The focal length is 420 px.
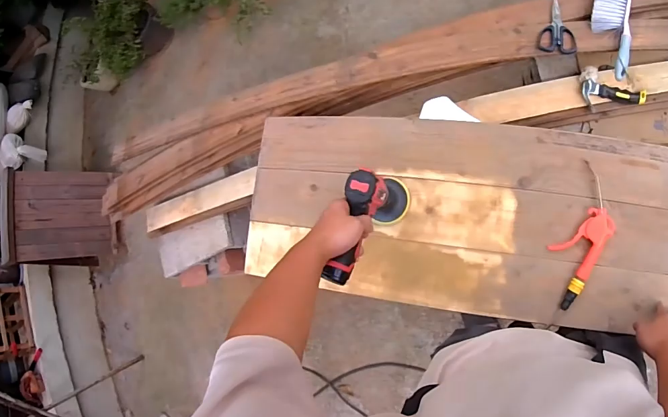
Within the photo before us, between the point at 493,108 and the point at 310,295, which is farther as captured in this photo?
the point at 493,108

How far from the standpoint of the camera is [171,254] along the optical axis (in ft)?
4.633

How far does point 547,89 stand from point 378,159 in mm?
419

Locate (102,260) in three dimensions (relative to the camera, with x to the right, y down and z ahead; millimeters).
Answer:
(-1630, 312, 2537)

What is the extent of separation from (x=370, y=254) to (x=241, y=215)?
67.8cm

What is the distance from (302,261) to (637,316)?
59.0 centimetres

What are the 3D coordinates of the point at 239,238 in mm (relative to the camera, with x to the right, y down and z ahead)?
(-305, 92, 1298)

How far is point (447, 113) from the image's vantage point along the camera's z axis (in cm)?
79.1

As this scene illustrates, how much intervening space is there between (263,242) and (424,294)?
0.392 m

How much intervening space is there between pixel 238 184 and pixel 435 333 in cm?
86.3

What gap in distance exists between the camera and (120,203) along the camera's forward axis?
1.335 metres

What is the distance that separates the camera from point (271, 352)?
416 millimetres

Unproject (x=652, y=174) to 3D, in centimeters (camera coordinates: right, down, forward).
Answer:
(56.3, -7.6, 58.3)

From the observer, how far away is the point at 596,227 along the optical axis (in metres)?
0.611

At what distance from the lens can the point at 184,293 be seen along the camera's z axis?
203.5 cm

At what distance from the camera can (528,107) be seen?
836 mm

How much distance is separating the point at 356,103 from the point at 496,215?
491 millimetres

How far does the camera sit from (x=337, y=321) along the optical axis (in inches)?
64.58

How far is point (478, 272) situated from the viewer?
723mm
